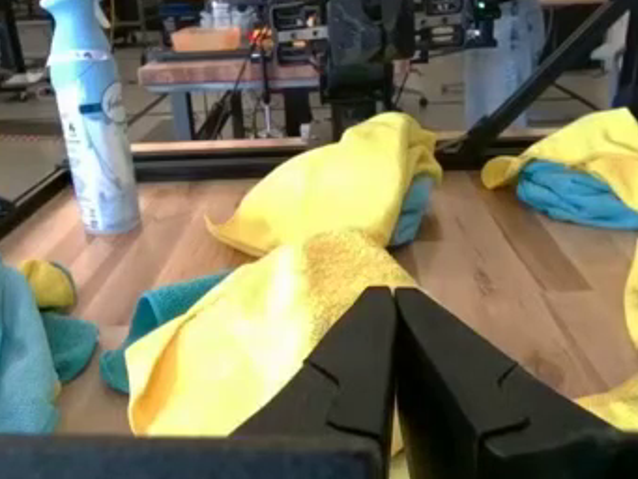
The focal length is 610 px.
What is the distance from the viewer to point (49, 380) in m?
0.352

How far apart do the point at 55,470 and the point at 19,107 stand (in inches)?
229.69

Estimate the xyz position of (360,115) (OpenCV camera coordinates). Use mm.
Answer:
(49, -148, 716)

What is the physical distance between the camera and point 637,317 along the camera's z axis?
1.339ft

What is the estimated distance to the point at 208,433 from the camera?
308 mm

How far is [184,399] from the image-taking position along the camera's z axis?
325 millimetres

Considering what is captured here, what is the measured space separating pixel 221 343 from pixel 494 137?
0.524m

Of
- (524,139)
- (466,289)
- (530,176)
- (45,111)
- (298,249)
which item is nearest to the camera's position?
(298,249)

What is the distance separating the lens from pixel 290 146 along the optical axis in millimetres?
812

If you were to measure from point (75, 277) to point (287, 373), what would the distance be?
31.2cm

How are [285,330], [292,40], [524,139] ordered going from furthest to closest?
[524,139], [292,40], [285,330]

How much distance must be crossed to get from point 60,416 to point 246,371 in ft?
0.442

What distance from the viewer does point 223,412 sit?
0.312 metres

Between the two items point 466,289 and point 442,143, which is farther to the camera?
point 442,143

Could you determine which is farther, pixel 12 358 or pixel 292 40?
pixel 292 40

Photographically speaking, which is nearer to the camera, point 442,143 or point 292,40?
point 292,40

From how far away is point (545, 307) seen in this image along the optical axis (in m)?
0.449

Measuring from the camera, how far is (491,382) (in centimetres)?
7.0

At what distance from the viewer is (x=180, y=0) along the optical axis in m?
5.022

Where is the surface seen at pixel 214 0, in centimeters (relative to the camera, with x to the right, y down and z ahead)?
(-39.7, -90.5, 227.4)

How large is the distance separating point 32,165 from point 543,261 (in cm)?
383.9

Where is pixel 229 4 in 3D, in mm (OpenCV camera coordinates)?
(-340, -891, 2274)

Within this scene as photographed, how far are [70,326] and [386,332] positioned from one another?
0.402 metres
